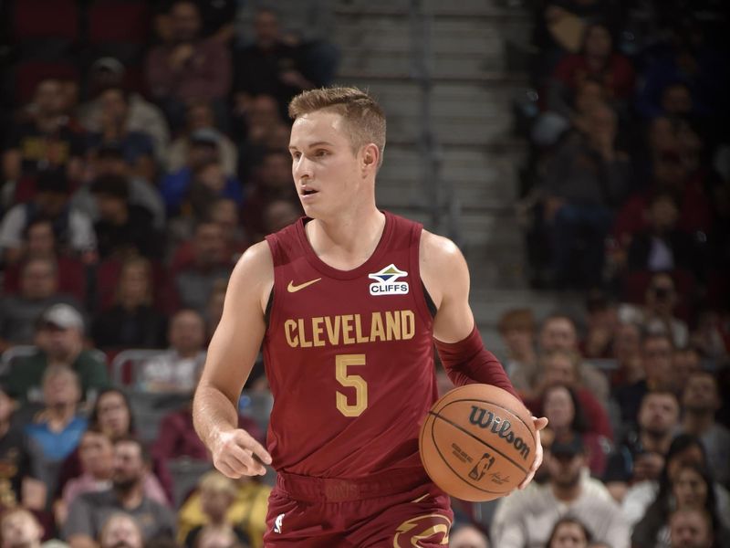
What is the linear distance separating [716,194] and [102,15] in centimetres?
597

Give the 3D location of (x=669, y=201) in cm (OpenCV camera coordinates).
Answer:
(254, -61, 2128)

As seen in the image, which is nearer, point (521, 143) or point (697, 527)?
point (697, 527)

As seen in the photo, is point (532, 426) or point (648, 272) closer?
point (532, 426)

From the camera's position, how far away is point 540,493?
15.6 m

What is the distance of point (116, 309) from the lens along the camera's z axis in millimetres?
18797

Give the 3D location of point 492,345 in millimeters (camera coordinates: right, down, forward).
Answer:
(1008, 567, 20172)

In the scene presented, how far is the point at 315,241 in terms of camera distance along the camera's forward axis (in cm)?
835

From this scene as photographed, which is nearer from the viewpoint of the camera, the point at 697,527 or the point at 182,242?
the point at 697,527

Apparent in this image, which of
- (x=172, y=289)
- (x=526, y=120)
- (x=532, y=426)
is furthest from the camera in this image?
(x=526, y=120)

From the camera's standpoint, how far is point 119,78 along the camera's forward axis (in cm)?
2231

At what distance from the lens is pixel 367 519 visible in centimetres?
786

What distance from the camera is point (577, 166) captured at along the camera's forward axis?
2150 cm

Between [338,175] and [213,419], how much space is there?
36.4 inches

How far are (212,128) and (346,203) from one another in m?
13.8

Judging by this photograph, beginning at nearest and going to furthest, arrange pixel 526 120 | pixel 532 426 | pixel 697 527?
pixel 532 426 → pixel 697 527 → pixel 526 120

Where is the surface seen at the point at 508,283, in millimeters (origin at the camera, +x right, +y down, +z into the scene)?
(1238, 83, 21953)

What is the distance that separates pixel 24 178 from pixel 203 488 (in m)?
6.25

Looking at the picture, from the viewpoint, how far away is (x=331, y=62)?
74.3 feet

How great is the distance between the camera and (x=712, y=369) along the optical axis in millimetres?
18594

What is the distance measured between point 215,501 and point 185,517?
399mm

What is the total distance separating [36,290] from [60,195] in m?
1.93

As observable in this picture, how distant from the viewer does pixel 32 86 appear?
75.9ft
